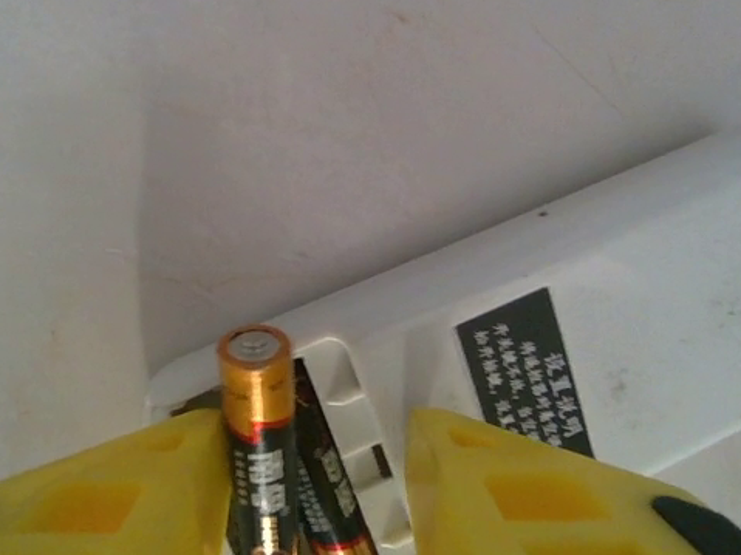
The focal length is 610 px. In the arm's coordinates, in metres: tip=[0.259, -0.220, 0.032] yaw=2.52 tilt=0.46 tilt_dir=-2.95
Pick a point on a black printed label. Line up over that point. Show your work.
Black printed label: at (511, 343)
Spot straight below the gripper: (314, 437)
Offset right in the image ≈ 0.031 m
Offset up in the image ≈ 0.013 m
Image right, in the arm's axes = (cos(yaw), sin(yaw)) = (cos(2.52), sin(2.52)) = (-0.813, 0.582)
Image up, in the arm's axes = (-sin(yaw), cos(yaw)) = (-0.582, -0.813)
Move = offset right · image right + offset up · image up = 0.031 · (-0.813, 0.582) + 0.013 · (-0.582, -0.813) = (-0.033, 0.007) m
New position = tip + move = (0.259, -0.220) + (-0.033, 0.007) = (0.226, -0.213) m
Length of the move = √((-0.033)² + 0.007²) = 0.034 m
Lined up before moving (within 0.02 m)? 0.034 ≥ 0.02, so no
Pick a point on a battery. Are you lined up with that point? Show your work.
Battery: at (252, 354)
Spot straight below the gripper: (314, 437)
Offset right in the image ≈ -0.011 m
Offset up in the image ≈ 0.018 m
Image right, in the arm's axes = (cos(yaw), sin(yaw)) = (cos(2.52), sin(2.52)) = (-0.813, 0.582)
Image up, in the arm's axes = (-sin(yaw), cos(yaw)) = (-0.582, -0.813)
Move = offset right · image right + offset up · image up = -0.011 · (-0.813, 0.582) + 0.018 · (-0.582, -0.813) = (-0.002, -0.021) m
New position = tip + move = (0.259, -0.220) + (-0.002, -0.021) = (0.257, -0.241) m
Length of the move = √((-0.002)² + (-0.021)²) = 0.021 m
Lined up (within 0.02 m)? 0.021 ≥ 0.02, so no
